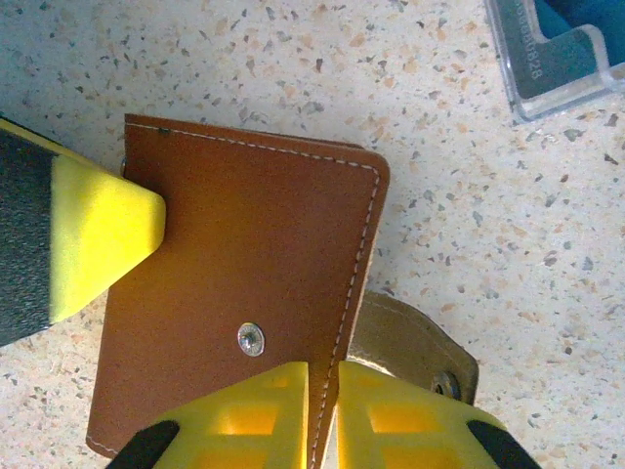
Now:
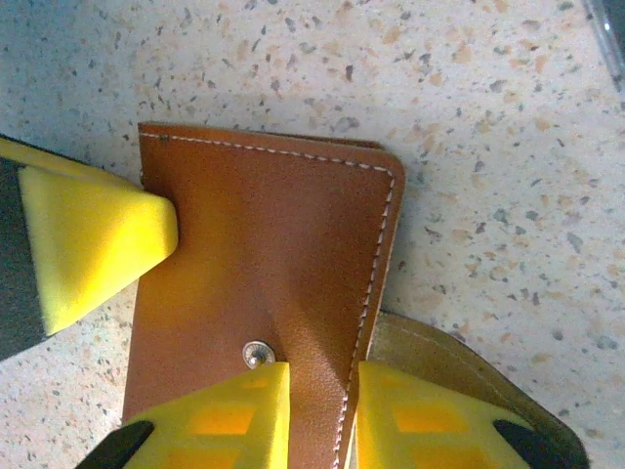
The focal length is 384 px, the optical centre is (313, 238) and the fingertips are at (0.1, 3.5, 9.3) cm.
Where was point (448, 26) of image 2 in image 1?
[402, 42]
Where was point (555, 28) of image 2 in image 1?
[475, 60]
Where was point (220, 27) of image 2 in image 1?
[200, 1]
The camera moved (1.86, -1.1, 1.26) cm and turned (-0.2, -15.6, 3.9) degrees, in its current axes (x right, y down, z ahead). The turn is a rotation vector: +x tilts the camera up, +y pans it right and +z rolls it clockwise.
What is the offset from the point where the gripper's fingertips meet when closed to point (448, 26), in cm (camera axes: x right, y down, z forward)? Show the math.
Same point in image 1: (402, 42)
Lens distortion: small
With the camera's turn undone = (402, 42) rotated by (0.2, 15.6, -3.9) degrees = (507, 10)
Shift in x = 507 - 448 = 59 px
Pixels from centre = 507 - 313 = 194 px
Depth = (focal length · move right - pixels from centre · move ahead) / shift = (384 · 1.86 - 194 · 1.26) / 59 = (714.24 - 244.44) / 59 = 469.8 / 59 = 8.0 cm
Right of the camera = (x - centre x) · depth / focal length = (448 - 313) · 8.0 / 384 = 2.8 cm
Down from the camera = (y - centre y) · depth / focal length = (26 - 238) · 8.0 / 384 = -4.4 cm
Offset = (right, down, depth) - fingertips = (2.8, -4.4, 8.0) - (0.1, 3.5, 9.3) = (2.7, -7.9, -1.3) cm
Between the fingers? no
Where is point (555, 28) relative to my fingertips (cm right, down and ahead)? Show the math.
Same point in image 1: (475, 60)
Lens distortion: small
With the camera's turn undone = (475, 60) rotated by (0.2, 15.6, -3.9) degrees = (602, 11)
Shift in x = 602 - 555 = 47 px
Pixels from centre = 602 - 313 = 289 px
Depth = (focal length · move right - pixels from centre · move ahead) / shift = (384 · 1.86 - 289 · 1.26) / 47 = (714.24 - 364.14) / 47 = 350.1 / 47 = 7.4 cm
Right of the camera = (x - centre x) · depth / focal length = (555 - 313) · 7.4 / 384 = 4.7 cm
Down from the camera = (y - centre y) · depth / focal length = (28 - 238) · 7.4 / 384 = -4.0 cm
Offset = (right, down, depth) - fingertips = (4.7, -4.0, 7.4) - (0.1, 3.5, 9.3) = (4.6, -7.5, -1.9) cm
Between the fingers? no
